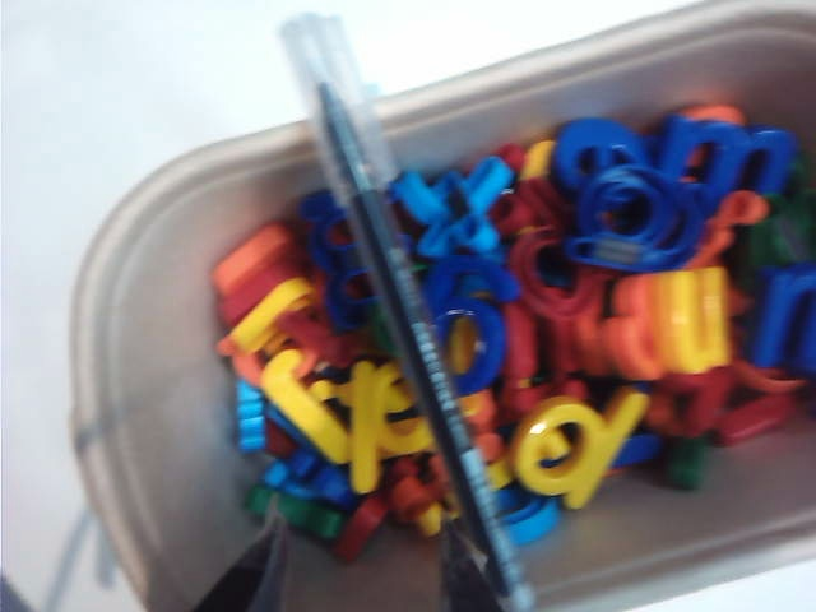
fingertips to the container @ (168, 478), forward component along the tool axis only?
0.029 m
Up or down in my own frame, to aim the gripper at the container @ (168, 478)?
down
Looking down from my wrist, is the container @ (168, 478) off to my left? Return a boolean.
true
